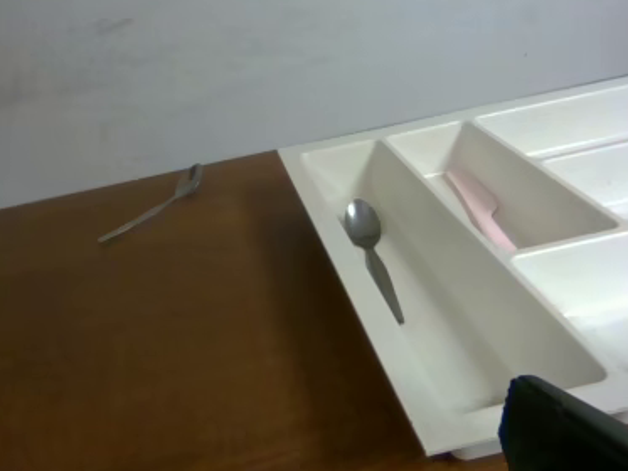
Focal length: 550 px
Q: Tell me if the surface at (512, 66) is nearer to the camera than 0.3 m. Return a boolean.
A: False
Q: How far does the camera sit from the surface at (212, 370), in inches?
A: Around 13.4 in
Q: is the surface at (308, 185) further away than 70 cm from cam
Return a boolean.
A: False
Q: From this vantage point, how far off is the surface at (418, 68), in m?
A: Around 0.634 m
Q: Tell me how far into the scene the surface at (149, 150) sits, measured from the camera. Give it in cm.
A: Around 59.8 cm
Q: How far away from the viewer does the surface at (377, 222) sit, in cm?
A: Around 47.8 cm
